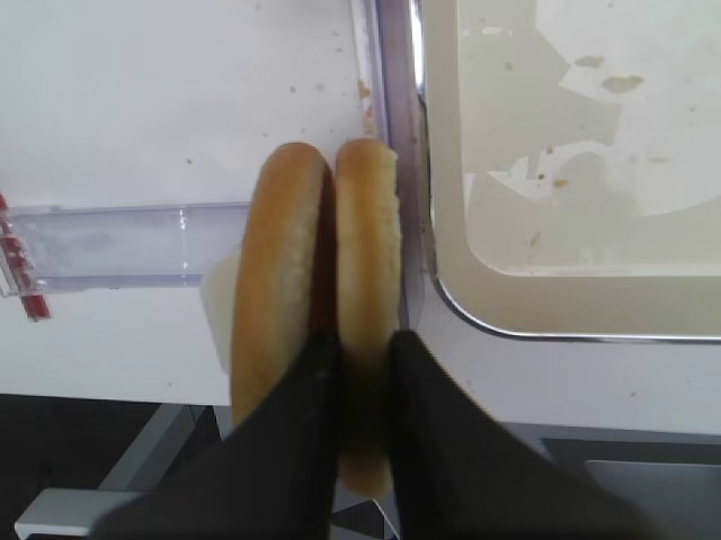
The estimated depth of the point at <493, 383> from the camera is 8.7 in.
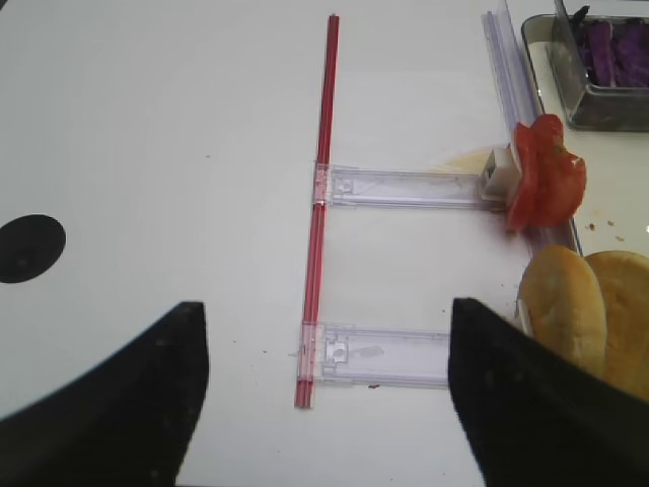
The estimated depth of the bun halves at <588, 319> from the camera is 9.4 in.
